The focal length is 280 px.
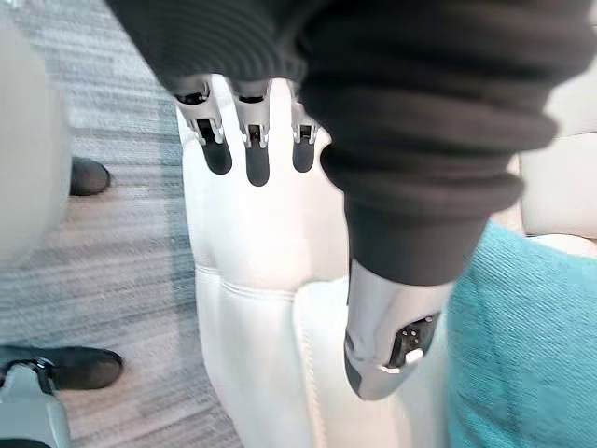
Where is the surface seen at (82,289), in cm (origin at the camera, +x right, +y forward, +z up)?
(-37.2, 47.5, -9.6)

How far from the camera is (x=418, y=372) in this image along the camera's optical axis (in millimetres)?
175

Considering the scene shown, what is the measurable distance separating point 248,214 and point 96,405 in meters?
0.49

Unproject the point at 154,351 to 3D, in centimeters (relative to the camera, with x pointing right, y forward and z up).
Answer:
(-27.9, 52.5, -21.9)

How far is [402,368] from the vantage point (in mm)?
87

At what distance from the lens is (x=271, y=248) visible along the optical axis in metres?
0.25

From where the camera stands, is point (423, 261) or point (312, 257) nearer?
point (423, 261)

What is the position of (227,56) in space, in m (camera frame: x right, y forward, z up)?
(-0.018, 0.064, 0.040)

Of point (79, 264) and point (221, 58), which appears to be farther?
point (79, 264)

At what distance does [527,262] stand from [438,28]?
0.14 metres

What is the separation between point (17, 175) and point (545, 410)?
319 millimetres

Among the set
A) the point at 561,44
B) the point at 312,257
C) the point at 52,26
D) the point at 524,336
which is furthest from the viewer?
the point at 52,26

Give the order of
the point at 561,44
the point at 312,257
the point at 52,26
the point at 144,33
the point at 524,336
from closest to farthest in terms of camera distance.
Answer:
the point at 561,44 → the point at 144,33 → the point at 524,336 → the point at 312,257 → the point at 52,26

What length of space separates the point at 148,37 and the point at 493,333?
0.599 feet

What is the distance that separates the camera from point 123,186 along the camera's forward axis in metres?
0.51

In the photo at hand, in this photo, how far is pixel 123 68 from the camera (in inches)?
20.43

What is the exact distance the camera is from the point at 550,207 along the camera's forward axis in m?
0.51

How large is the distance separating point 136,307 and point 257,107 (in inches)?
19.95

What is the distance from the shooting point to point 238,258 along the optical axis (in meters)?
0.27

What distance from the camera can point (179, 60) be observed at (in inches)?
2.73

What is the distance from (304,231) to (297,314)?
0.231ft

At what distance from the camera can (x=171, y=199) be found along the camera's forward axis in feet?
1.80

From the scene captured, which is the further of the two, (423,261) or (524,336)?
(524,336)
